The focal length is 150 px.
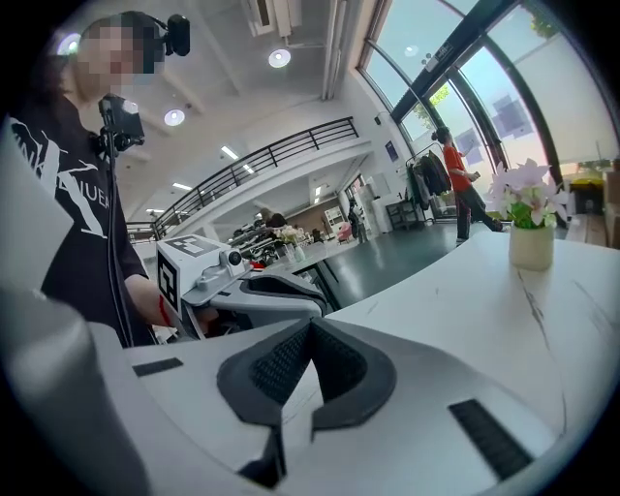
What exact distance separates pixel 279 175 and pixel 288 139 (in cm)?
126.1

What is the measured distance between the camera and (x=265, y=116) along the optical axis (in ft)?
12.374

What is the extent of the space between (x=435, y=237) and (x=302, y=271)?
2.576 meters

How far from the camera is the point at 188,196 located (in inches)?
163.34

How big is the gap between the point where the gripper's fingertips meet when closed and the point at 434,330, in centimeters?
21.8

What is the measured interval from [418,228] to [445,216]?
2.201ft

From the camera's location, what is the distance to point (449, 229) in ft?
7.138

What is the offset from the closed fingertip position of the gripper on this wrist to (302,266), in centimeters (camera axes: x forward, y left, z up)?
(97.6, 6.7, -9.1)

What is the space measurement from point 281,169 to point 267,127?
70.52 inches

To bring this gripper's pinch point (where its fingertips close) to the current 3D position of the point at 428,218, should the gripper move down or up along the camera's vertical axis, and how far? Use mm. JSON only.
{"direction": "up", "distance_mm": 731}

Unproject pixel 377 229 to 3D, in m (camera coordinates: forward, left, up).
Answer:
(4.581, -2.133, 0.610)

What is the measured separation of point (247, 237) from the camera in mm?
4107

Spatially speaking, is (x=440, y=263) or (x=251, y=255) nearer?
(x=440, y=263)

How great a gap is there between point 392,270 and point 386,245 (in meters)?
1.291

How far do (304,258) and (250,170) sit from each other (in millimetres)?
4271

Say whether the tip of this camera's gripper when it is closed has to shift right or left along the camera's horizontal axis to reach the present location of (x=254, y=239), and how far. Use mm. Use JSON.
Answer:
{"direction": "left", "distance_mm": 1772}

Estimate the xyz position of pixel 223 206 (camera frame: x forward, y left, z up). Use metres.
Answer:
(3.977, 2.724, 1.244)

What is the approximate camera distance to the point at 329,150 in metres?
3.590

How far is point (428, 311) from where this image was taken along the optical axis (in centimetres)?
21.0

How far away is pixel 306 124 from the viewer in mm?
3747

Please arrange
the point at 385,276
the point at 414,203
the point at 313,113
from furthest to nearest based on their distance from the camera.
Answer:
1. the point at 313,113
2. the point at 414,203
3. the point at 385,276

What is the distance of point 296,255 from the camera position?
3.932ft

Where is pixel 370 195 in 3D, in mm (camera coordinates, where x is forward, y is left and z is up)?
(4427, -1879, 1704)

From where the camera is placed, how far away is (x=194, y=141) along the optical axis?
3.603 meters

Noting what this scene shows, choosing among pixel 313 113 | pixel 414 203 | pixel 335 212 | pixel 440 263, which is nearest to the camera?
pixel 440 263

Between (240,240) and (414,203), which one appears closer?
(414,203)

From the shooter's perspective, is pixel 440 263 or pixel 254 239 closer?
pixel 440 263
